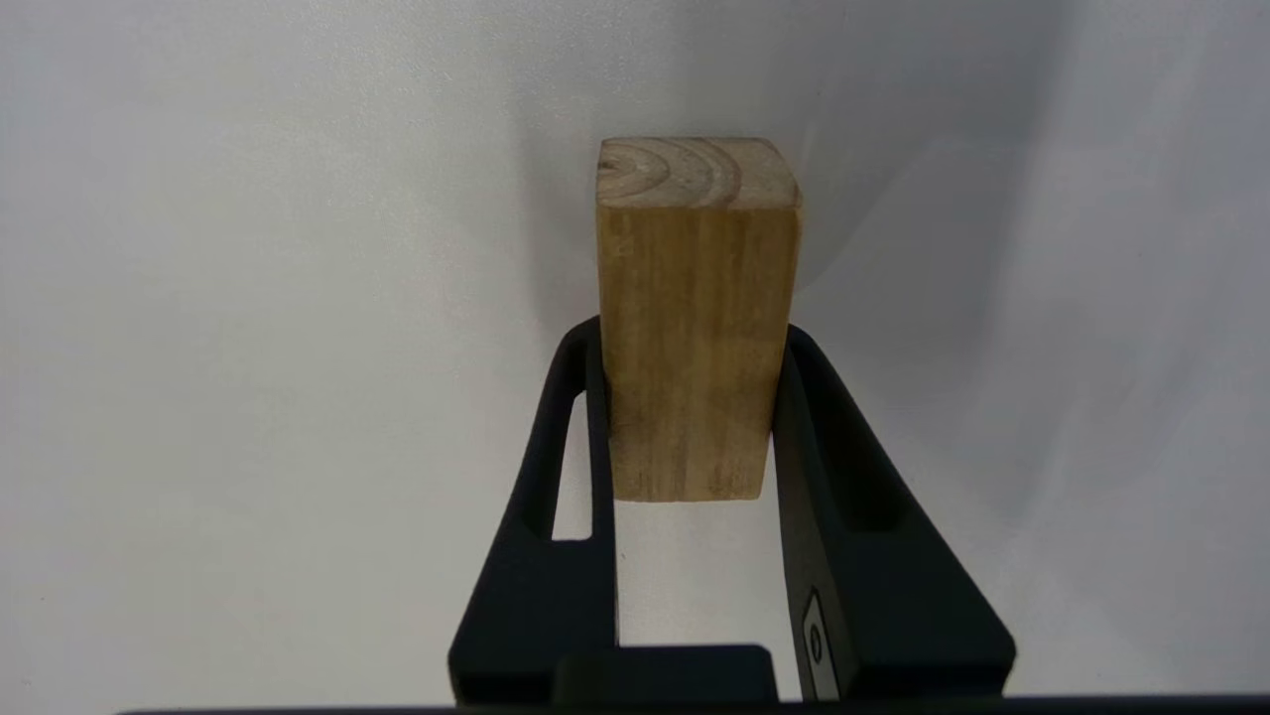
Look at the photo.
To grasp the arched block located at (698, 319), the gripper must open about 2.8 centimetres.
The estimate for the length of the arched block located at (698, 319) is 6.3 centimetres.
